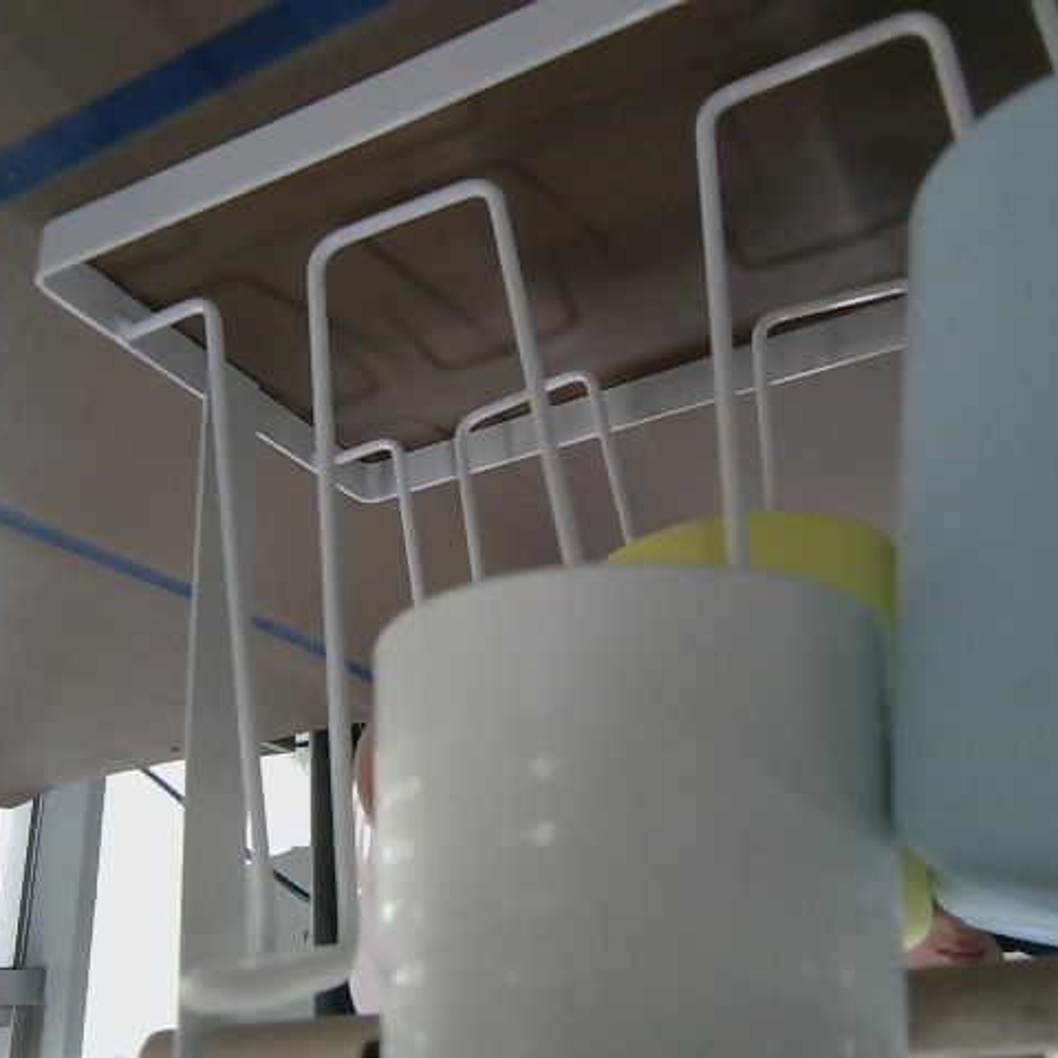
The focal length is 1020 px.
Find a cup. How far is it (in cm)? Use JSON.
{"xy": [638, 847], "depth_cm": 9.5}
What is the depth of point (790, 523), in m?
0.217
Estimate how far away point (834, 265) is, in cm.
26.0
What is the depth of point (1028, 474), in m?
0.105
